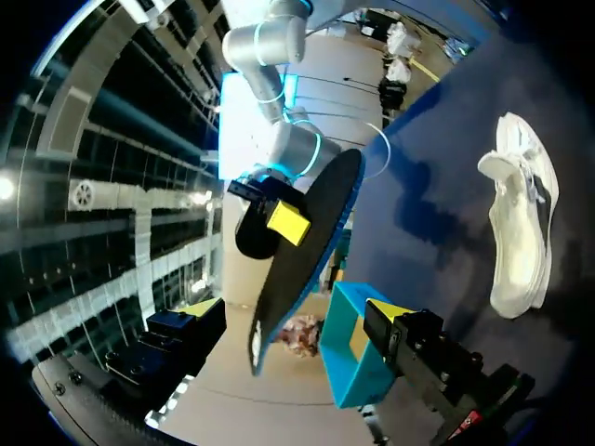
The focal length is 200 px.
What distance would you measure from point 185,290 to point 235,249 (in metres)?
4.419

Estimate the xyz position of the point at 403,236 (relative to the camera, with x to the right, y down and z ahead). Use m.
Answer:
(0.325, 0.026, 0.527)

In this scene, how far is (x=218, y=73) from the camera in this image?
14.894 ft

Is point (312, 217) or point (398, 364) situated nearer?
point (398, 364)

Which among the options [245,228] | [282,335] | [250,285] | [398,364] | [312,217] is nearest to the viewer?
[398,364]

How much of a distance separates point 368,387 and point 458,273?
367mm

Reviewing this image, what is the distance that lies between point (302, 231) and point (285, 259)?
0.104ft

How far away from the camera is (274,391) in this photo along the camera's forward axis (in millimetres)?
1513

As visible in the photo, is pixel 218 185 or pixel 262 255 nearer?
pixel 262 255

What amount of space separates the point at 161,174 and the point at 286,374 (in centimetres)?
509.0

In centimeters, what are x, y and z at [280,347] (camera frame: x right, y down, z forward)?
(-19.3, 153.3, 216.9)

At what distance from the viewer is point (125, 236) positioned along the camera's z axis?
10.368 feet

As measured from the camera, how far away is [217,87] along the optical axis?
486.5 cm

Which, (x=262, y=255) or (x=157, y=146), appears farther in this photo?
(x=157, y=146)

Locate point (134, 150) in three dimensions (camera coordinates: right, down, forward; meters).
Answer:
(-3.600, -1.737, 3.028)

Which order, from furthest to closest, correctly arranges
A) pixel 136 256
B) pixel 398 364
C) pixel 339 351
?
pixel 136 256 > pixel 339 351 > pixel 398 364

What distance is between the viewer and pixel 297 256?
0.145 meters

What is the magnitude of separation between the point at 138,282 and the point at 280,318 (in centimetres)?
522.5

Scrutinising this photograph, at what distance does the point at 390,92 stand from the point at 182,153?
530.4 centimetres

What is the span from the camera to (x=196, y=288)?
5984mm

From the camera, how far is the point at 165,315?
0.224 feet

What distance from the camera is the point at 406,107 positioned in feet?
5.320

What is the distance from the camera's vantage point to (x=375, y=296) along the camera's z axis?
570 millimetres
